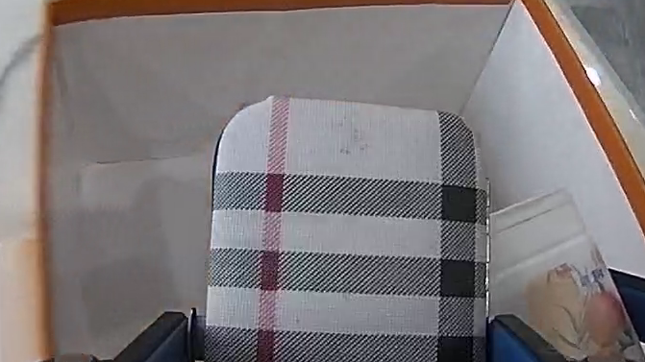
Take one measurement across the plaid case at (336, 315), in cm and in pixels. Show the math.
Real size ≈ 5.4 cm
Endpoints: (206, 312), (485, 319)
Apparent size = √((485 − 206)² + (319 − 312)²) = 279 px
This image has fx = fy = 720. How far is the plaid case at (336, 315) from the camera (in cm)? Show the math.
Distance from the camera = focal length × real size / apparent size = 720 × 5.4 / 279 = 13.9 cm
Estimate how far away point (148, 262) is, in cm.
31.8
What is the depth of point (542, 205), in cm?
18.0
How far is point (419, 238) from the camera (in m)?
0.14
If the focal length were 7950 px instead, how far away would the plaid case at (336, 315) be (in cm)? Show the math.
Distance from the camera = focal length × real size / apparent size = 7950 × 5.4 / 279 = 153.9 cm
